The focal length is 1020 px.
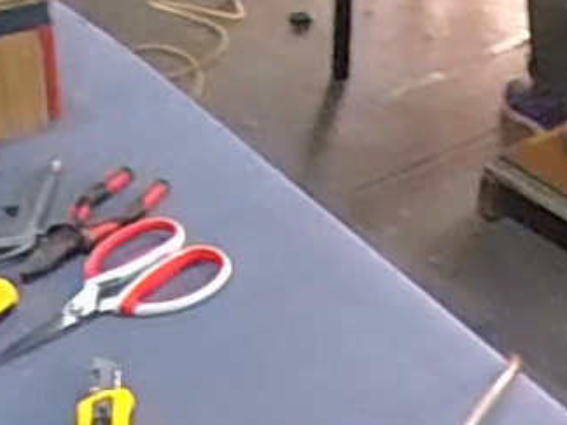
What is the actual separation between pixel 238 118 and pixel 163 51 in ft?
1.045

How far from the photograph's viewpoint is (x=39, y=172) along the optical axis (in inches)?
33.67

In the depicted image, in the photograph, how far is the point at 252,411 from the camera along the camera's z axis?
26.16 inches

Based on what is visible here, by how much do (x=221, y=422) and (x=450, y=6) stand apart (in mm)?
2292

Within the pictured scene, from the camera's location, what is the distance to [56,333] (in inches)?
27.61

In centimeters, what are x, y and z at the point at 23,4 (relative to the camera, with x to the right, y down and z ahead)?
(-22.3, -17.9, 86.8)

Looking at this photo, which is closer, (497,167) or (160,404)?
(160,404)

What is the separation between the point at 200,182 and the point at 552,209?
116.0cm

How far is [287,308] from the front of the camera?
0.734 metres

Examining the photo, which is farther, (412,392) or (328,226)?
(328,226)

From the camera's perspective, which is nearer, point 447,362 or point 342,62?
point 447,362

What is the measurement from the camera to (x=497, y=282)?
1921 mm

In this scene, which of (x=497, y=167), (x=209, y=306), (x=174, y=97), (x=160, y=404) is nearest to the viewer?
(x=160, y=404)

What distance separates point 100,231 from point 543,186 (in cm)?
124.9

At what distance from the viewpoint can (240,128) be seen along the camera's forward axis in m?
2.821

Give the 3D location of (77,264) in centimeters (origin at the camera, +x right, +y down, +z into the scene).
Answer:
(-15.4, 3.9, 75.6)

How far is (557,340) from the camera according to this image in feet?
6.027

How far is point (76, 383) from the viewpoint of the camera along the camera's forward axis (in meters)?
0.666

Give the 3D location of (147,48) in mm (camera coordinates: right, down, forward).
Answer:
(-363, -440, 2722)

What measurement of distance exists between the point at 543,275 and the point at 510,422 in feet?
4.271

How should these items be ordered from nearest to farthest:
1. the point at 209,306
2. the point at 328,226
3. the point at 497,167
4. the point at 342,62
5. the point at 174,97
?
1. the point at 209,306
2. the point at 328,226
3. the point at 174,97
4. the point at 497,167
5. the point at 342,62

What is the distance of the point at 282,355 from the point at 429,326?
0.363 feet

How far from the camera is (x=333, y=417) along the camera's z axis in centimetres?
67.2
